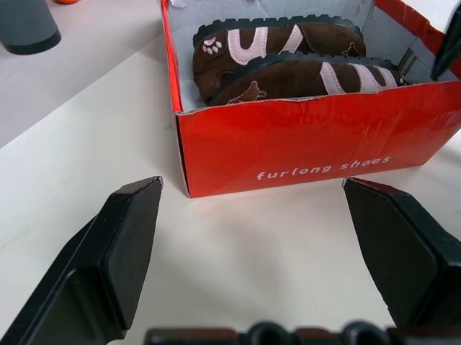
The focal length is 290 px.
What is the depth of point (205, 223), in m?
0.173
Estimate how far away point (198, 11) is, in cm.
25.5
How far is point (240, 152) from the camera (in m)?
0.164
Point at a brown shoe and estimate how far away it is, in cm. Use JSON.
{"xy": [226, 44], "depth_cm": 21.9}
